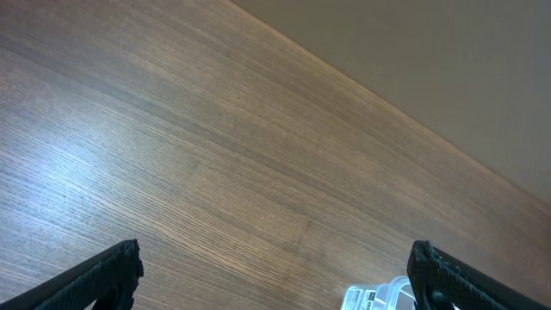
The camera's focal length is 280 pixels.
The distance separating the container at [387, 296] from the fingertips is 9.6 inches.
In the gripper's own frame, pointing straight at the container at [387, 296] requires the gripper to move down.
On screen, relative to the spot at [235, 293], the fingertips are higher.
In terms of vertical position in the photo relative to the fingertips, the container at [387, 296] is further down.
